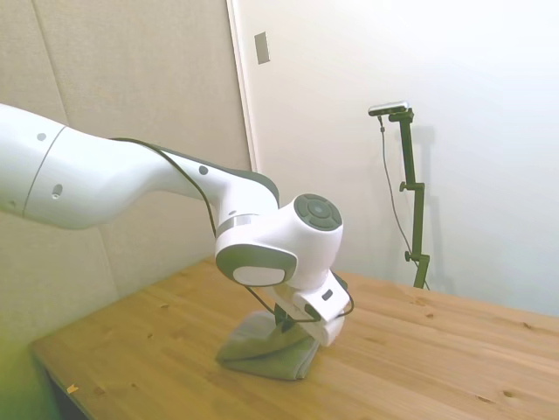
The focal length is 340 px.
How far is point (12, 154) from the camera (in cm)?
32.1
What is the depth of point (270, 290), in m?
0.626
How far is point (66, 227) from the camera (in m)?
0.366
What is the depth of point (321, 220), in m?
0.440
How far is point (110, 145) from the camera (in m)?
0.387
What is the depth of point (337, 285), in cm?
55.0
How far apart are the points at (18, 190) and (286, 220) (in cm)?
28.7
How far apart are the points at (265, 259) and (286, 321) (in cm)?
26.2
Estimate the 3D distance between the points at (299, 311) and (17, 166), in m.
0.444
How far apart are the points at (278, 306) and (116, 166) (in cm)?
40.1
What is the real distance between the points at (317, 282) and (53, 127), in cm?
38.6
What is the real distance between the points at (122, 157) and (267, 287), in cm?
35.0
